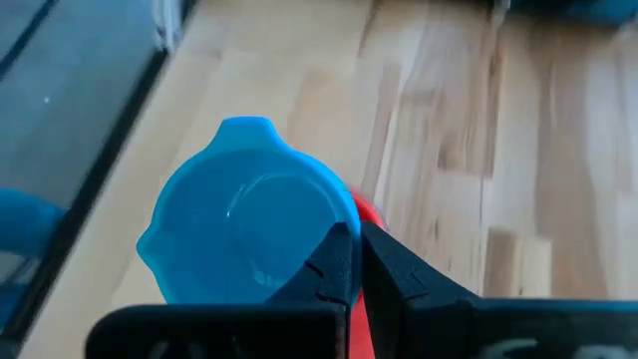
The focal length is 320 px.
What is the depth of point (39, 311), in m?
0.246
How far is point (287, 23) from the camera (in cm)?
33.1
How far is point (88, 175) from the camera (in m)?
0.285
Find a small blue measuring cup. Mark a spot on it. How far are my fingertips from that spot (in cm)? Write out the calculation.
Where the fingertips would meet: pixel (355, 236), depth ≈ 10.9 cm
Small blue measuring cup: pixel (253, 200), depth ≈ 12.6 cm
Forward = object depth − fingertip depth = 12.6 − 10.9 = 1.7 cm
Right of the fingertips ≈ -3.8 cm
Down from the fingertips ≈ -1.1 cm
Straight-line distance = √(forward² + right² + down²) = √(1.7² + (-3.8)² + (-1.1)²) = 4.3 cm
